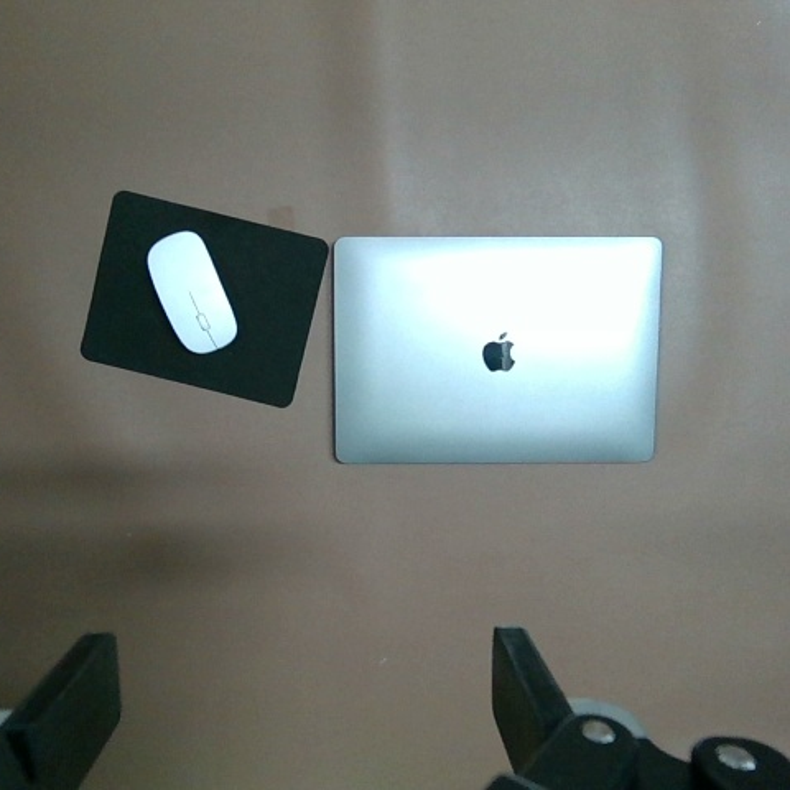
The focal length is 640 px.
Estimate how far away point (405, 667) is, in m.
0.631
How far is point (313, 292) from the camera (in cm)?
59.6
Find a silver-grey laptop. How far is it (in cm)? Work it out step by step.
Location: (484, 349)
Opposite edges: (334, 350), (657, 350)
Apparent size = 657 - 334 = 323 px
Real size ≈ 30.2 cm
Distance = focal length * real size / apparent size = 640 * 30.2 / 323 = 59.8 cm
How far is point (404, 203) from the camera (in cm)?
58.9
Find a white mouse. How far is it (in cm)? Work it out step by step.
Location: (188, 287)
Opposite edges: (167, 235), (214, 350)
Apparent size = sqrt((214 - 167)^2 + (350 - 235)^2) = 124 px
Real size ≈ 11.2 cm
Distance = focal length * real size / apparent size = 640 * 11.2 / 124 = 57.8 cm
